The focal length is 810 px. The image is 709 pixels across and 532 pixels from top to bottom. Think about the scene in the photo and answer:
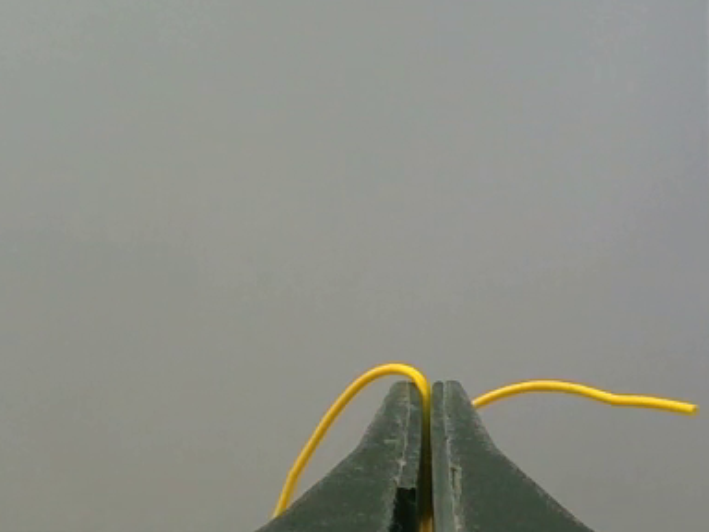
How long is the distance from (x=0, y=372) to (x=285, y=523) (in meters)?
0.794

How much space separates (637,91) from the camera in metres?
0.710

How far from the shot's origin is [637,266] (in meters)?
0.739

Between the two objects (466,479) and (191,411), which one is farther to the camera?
(191,411)

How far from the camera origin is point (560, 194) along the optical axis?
0.732 meters

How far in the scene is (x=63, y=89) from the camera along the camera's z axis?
2.430 ft

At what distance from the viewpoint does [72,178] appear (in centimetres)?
75.6

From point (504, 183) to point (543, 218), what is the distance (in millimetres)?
49

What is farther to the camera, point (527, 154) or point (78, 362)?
point (78, 362)

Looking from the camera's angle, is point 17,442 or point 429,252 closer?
point 429,252

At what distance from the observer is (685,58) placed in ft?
2.304

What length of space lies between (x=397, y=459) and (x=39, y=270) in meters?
0.738

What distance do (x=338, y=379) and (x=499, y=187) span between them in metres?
0.238

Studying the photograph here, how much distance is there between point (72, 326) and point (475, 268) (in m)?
0.384

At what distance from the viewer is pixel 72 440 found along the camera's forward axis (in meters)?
0.807

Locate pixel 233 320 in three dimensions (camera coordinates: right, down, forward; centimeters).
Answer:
(-11.3, 5.3, 77.4)

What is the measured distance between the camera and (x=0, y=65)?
740 millimetres

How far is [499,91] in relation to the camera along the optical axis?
718 millimetres

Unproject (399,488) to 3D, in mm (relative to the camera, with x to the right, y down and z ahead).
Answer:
(5, 26, 92)

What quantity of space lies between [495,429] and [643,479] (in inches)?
6.43

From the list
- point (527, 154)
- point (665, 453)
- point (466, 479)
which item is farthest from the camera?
point (665, 453)

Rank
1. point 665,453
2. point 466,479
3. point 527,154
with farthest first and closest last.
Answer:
1. point 665,453
2. point 527,154
3. point 466,479

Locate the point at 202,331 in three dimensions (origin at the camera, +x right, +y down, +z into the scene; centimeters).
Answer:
(-14.2, 6.3, 77.7)
